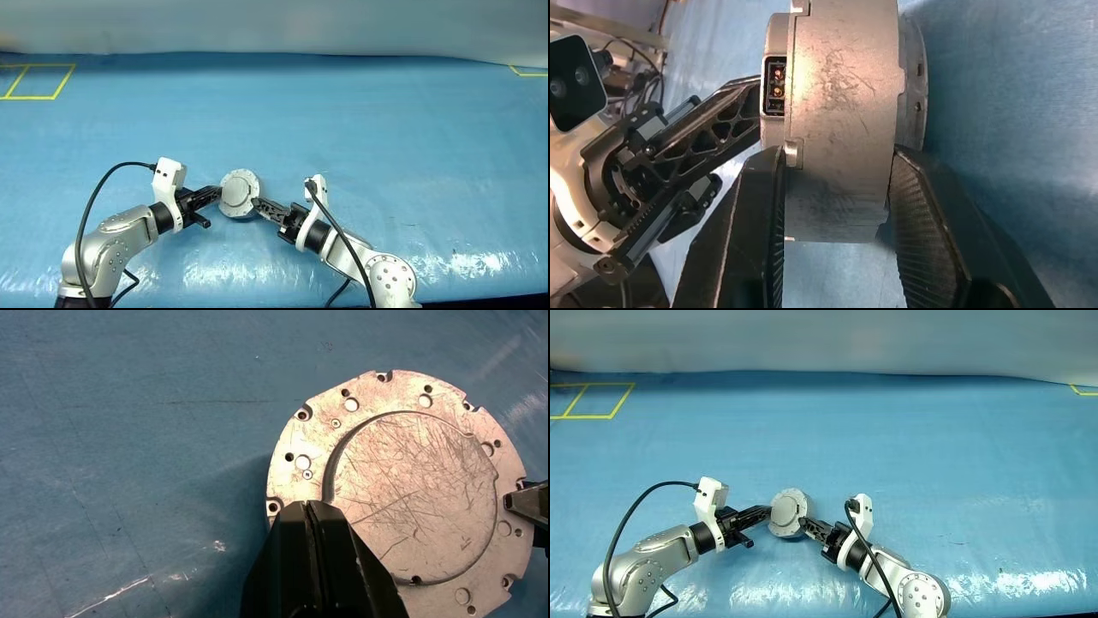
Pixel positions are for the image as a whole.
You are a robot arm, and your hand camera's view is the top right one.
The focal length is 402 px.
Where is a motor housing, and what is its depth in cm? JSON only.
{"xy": [841, 132], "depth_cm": 9.1}
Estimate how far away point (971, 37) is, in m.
0.13
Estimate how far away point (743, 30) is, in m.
0.39
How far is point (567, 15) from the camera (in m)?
0.88
